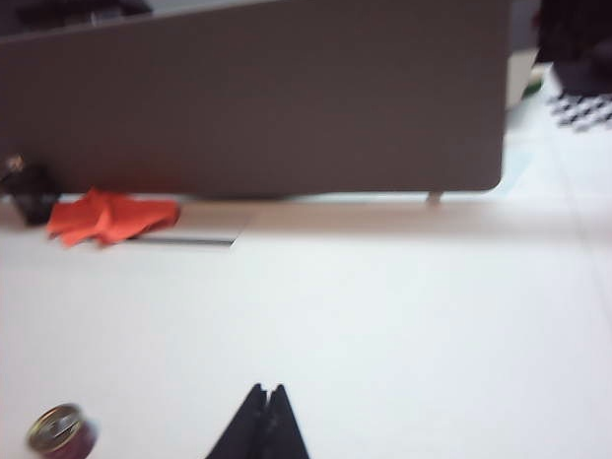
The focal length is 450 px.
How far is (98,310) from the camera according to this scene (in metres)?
0.66

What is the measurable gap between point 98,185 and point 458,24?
0.74 meters

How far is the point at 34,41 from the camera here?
0.75 meters

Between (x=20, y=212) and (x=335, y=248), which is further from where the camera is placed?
(x=20, y=212)

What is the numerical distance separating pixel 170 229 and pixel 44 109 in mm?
322

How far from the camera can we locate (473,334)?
50.3cm

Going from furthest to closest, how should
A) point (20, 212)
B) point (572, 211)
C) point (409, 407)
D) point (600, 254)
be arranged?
point (20, 212) → point (572, 211) → point (600, 254) → point (409, 407)

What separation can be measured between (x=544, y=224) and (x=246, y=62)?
493mm

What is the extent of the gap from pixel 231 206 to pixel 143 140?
7.66 inches

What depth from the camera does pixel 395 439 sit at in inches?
16.54

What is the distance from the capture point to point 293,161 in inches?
29.63

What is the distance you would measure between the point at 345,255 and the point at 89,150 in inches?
21.74

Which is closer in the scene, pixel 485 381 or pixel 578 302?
pixel 485 381

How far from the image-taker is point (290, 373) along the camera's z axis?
0.51 meters

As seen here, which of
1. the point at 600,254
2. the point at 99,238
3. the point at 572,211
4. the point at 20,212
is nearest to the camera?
the point at 600,254

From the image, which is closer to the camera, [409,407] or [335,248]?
[409,407]

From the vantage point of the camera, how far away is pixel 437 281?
1.921 feet

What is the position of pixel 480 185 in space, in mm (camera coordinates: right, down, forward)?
(268, -67, 687)

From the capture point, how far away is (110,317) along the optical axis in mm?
643

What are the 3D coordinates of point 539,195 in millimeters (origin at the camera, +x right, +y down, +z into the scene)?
(369, -54, 705)

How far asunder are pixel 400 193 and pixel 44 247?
65.9 cm

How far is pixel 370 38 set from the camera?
59.5cm

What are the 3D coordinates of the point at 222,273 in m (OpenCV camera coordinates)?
(-0.128, 0.067, 0.684)
